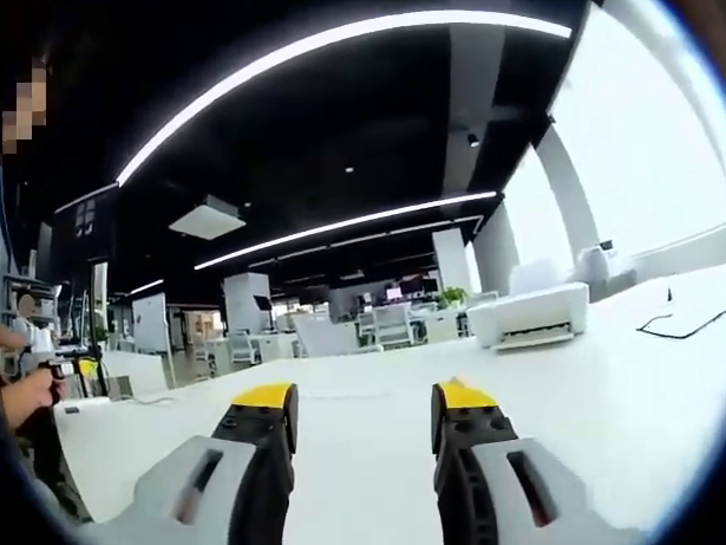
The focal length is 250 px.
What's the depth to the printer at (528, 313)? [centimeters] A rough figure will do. 63 cm
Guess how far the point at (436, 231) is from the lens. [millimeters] 5774 mm
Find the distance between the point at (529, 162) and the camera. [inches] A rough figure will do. 107 in
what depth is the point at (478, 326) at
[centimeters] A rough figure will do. 78 cm
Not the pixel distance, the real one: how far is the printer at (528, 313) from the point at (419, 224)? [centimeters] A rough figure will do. 492 cm
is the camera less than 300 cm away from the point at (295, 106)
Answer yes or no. yes
